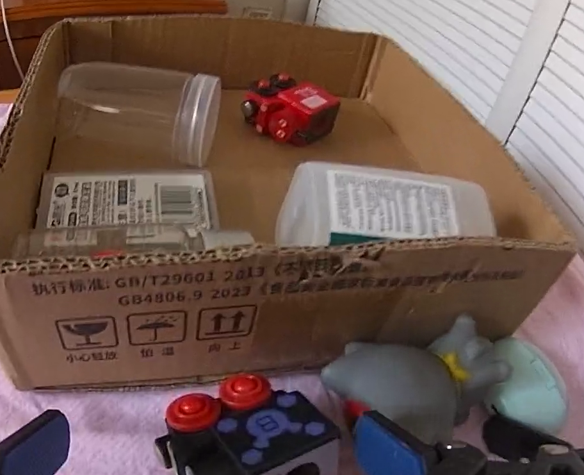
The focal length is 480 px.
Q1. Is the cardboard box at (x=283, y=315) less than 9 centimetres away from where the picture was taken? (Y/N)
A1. N

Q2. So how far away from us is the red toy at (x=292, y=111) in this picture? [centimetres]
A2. It's about 30.6 centimetres away.

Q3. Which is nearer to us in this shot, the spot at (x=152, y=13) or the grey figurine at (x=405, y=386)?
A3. Going with the grey figurine at (x=405, y=386).

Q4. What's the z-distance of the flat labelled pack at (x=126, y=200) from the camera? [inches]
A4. Roughly 8.7 inches from the viewpoint.

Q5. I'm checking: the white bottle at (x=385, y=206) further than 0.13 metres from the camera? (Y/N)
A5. Y

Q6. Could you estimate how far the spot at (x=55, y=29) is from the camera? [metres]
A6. That's 0.269 metres.

